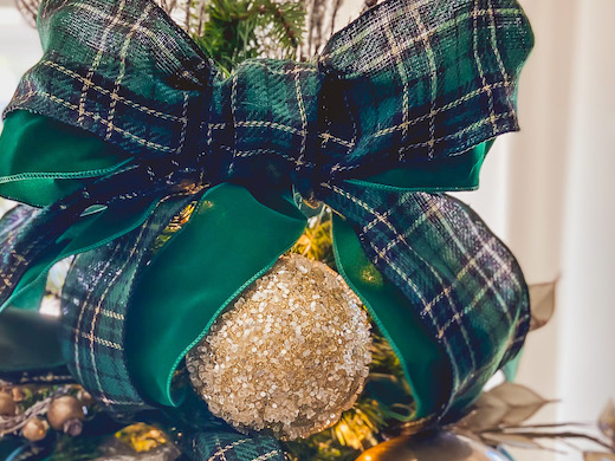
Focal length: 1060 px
need distance the spot at (421, 143) to the gold glitter ball ornament at (284, 352)
Give it in centimetres. Digits only. 12.9
Report the depth value at the spot at (500, 50). Give it in centimetres. Digits only. 54.1
What's the camera depth reading for the gold glitter ball ornament at (284, 352) in centimetres? Digits only. 54.3
Looking at this photo, what's the depth of the spot at (450, 325) in centimetres? Digits only. 58.6
What's the distance from my viewpoint to the spot at (421, 143) in centimetres? Digits only. 55.0
Need depth of the spot at (403, 14) from the camera. Give it in centimetres. Digits only. 55.0
Work out how far the spot at (500, 50) is from the spot at (403, 14). Give it in centimetres. Digits only. 5.3
